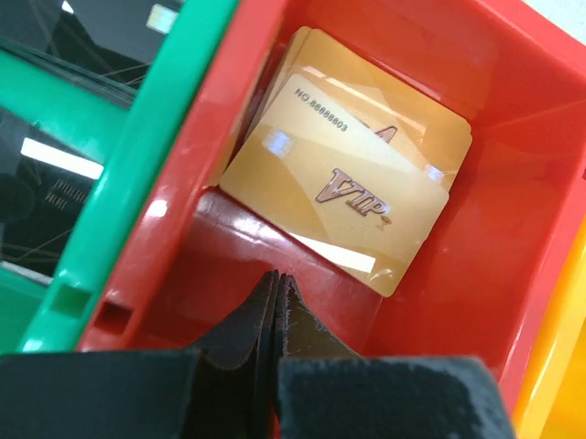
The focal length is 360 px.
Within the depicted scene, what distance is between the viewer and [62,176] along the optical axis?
0.454 ft

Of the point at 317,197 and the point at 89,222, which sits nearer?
the point at 89,222

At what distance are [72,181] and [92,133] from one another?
20mm

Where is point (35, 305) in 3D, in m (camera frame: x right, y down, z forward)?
(-0.105, 0.033, 0.141)

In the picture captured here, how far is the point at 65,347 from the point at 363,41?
0.136 m

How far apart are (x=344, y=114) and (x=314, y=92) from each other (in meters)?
0.015

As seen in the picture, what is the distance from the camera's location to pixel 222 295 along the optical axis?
15.9 centimetres

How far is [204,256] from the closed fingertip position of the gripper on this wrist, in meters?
0.036

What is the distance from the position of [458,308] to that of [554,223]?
0.043 meters

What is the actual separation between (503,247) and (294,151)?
8.4 centimetres

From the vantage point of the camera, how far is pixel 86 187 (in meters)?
0.141

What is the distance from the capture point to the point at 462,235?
144 mm

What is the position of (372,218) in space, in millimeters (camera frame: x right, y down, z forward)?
(31, -2, 149)

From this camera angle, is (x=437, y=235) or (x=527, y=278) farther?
(x=437, y=235)

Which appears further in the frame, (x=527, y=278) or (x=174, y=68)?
(x=527, y=278)

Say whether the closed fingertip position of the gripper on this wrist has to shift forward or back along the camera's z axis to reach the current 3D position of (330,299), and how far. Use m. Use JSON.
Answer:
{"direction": "forward", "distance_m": 0.024}

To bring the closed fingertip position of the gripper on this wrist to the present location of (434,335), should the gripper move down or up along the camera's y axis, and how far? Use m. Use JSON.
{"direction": "down", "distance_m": 0.019}

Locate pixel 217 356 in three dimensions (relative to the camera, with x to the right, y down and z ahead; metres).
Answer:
(-0.016, 0.026, 0.070)

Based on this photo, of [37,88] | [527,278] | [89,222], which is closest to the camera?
[89,222]

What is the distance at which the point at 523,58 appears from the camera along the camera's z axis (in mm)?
112

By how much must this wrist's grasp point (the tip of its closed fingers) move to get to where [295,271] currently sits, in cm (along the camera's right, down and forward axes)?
(0.6, -0.2, 1.8)

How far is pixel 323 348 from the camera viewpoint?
0.248 ft

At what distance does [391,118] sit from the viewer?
0.148 m

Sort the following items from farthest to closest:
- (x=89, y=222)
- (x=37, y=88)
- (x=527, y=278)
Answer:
(x=37, y=88), (x=527, y=278), (x=89, y=222)

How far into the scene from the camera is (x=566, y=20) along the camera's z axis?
204 mm

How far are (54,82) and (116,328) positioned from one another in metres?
0.109

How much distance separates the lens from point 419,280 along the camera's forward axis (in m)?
0.156
